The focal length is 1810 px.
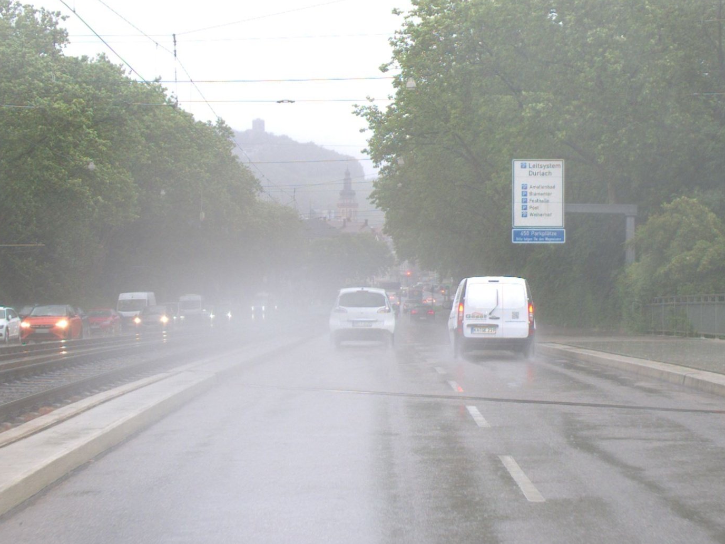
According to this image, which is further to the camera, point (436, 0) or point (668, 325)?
point (436, 0)

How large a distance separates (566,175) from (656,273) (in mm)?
7958

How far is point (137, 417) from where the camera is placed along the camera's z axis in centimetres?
1629

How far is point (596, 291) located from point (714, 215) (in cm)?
1959

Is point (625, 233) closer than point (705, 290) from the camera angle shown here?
No

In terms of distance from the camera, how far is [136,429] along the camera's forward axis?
15.9 meters

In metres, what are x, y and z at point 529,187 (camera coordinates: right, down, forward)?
(6.09, -3.05, 65.90)

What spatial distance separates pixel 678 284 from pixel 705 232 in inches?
168

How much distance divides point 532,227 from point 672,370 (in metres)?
38.5

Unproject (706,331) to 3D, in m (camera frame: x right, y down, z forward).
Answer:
(9.80, 1.69, 51.28)

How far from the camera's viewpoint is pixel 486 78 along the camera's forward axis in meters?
68.7

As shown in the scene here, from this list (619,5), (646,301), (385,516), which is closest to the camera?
(385,516)

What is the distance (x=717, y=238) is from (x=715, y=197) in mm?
7047

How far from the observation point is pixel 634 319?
2594 inches

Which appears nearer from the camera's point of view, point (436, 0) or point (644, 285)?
point (644, 285)

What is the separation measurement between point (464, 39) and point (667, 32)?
7936mm

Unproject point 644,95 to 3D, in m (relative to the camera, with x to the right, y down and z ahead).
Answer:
(10.13, -6.30, 64.72)

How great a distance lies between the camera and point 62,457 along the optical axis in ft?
42.0

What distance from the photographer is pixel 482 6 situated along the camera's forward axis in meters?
69.7

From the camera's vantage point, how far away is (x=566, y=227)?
66.2m

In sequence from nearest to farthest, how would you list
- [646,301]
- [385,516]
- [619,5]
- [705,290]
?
[385,516] → [705,290] → [646,301] → [619,5]

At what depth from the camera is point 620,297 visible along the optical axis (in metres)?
68.8

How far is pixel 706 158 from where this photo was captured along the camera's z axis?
66873 mm
